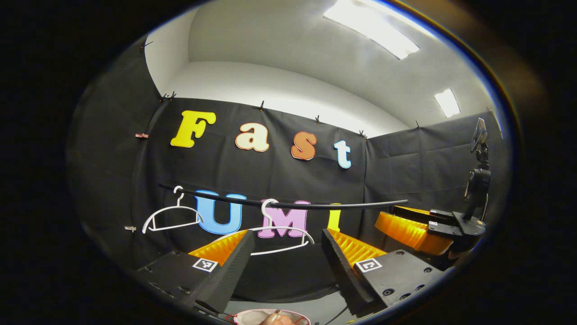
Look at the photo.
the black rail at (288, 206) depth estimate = 0.372 m.
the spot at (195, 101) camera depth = 0.884 m.
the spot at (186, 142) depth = 0.783 m.
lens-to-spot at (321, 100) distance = 1.626 m.
